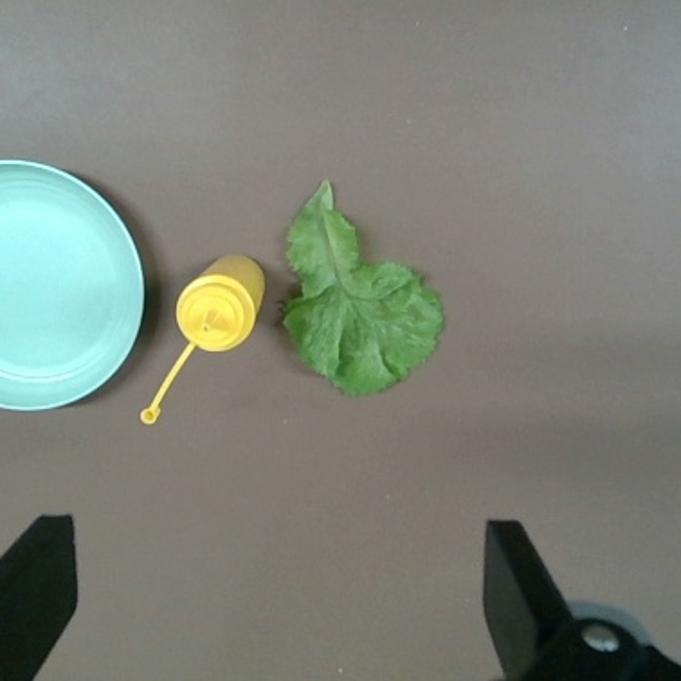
### By how much should the gripper move forward to bring its tips level with the leaf?
About 39.2 cm.

### Estimate how much forward motion is left before the fingertips draw level with the yellow bottle.
About 25.2 cm.

### What's the planar correction from the current tool axis to the yellow bottle?
5.5 cm left, 1.6 cm up.

### Are the gripper and the leaf aligned to within 2.1 cm?
No.

